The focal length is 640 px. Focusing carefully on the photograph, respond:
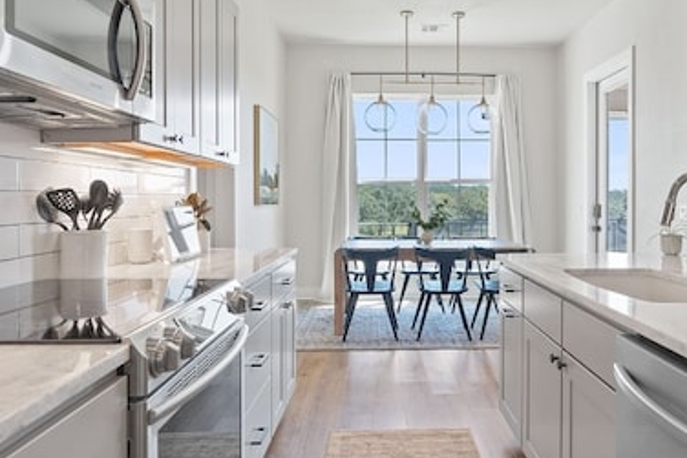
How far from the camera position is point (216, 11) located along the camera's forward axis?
3.11 meters

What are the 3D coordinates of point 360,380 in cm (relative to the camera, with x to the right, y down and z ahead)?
(12, 95, 402)

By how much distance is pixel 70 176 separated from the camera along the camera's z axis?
91.6 inches

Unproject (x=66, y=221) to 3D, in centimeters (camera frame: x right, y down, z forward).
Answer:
(-91, -2, 223)

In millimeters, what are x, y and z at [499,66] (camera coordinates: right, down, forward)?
(1701, -1763, 6786)

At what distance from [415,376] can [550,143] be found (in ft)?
12.4

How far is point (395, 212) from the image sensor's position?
7032mm

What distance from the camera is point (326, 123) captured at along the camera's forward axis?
270 inches

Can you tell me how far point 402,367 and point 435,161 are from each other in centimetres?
327

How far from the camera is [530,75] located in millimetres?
6777

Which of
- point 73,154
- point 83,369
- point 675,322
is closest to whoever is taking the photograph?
point 83,369

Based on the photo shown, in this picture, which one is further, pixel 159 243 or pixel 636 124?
pixel 636 124

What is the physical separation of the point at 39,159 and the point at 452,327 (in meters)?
4.01

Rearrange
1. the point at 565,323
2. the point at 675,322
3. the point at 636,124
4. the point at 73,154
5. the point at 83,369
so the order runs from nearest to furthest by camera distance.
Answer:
the point at 83,369 → the point at 675,322 → the point at 565,323 → the point at 73,154 → the point at 636,124

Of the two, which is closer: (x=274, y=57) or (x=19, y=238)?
(x=19, y=238)

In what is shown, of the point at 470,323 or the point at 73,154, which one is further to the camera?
the point at 470,323

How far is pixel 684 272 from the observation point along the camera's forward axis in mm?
2132

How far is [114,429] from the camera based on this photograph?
1.16m

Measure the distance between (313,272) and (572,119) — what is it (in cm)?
312

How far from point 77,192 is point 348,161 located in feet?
15.1

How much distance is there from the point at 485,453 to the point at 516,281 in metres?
0.80

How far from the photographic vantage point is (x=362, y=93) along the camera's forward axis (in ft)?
22.6

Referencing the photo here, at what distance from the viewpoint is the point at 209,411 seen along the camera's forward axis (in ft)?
5.34
